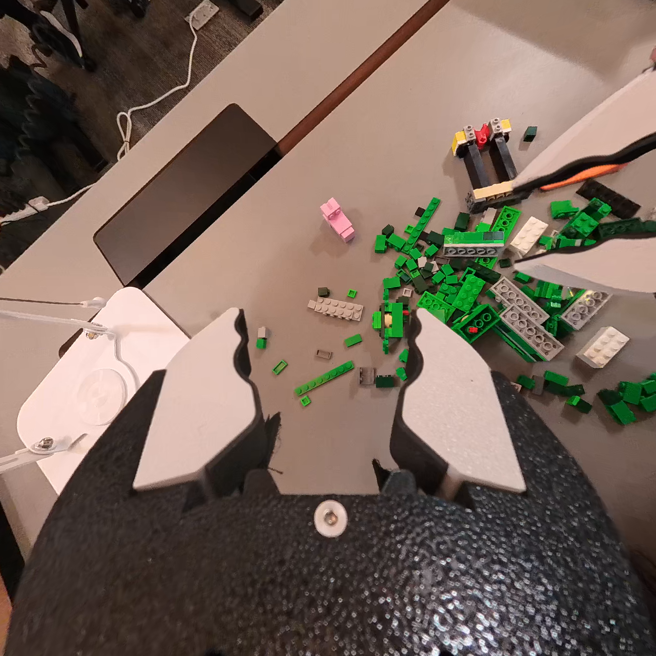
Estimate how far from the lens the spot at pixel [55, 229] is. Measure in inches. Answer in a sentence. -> The range from the camera to the spot at pixel [55, 229] is 14.8in.
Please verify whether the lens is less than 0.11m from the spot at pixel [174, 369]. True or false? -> true
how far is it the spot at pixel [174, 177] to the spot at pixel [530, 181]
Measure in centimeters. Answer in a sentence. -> distance from the spot at pixel [174, 177] to the spot at pixel [530, 181] is roughly 38.3cm
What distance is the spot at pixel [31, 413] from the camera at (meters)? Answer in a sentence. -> Looking through the camera, the spot at pixel [31, 413] is about 0.330m away.
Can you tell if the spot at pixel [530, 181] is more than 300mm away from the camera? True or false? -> false
